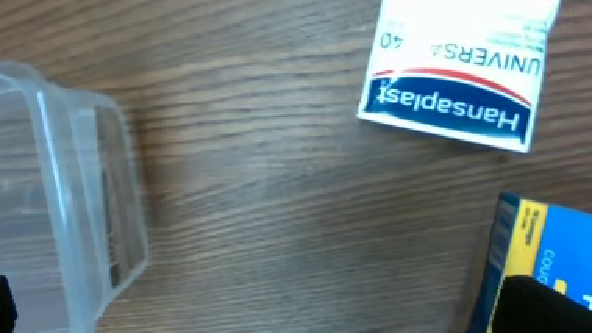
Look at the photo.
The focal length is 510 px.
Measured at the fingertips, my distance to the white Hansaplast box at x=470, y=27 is 18.8 centimetres.
